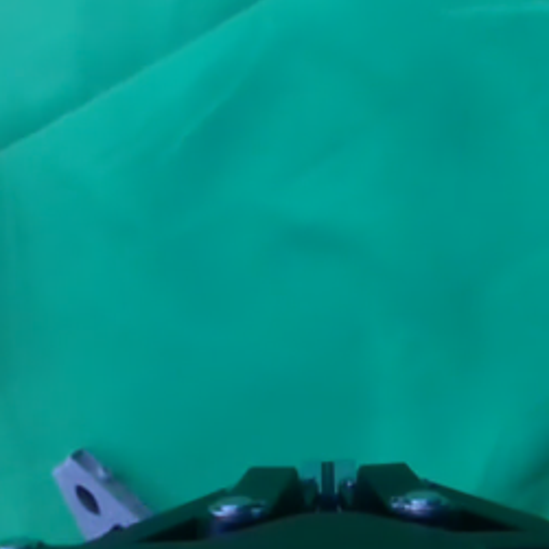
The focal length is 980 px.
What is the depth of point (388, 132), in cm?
32.1
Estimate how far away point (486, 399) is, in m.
0.320
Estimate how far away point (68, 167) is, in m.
0.336
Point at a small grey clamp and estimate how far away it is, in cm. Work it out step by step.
Pixel: (103, 504)
Edge pixels: (67, 508), (117, 480)
Size in pixels = sqrt((117 - 67)^2 + (508 - 480)^2) = 57 px
Actual size ≈ 1.8 cm
Distance = focal length * actual size / size in pixels = 980 * 1.8 / 57 = 30.9 cm
